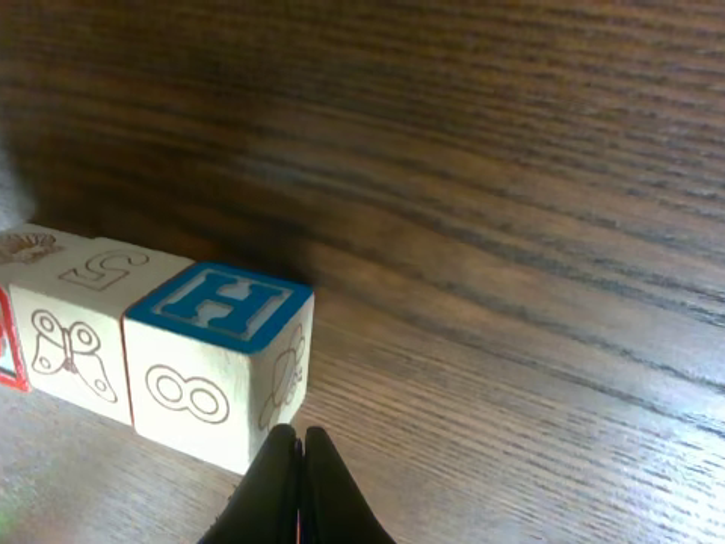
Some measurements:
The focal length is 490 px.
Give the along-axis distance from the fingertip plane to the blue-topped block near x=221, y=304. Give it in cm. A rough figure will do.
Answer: 2
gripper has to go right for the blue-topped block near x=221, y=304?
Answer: no
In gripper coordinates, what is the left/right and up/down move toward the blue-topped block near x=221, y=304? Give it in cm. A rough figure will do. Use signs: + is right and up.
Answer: [-2, 2]
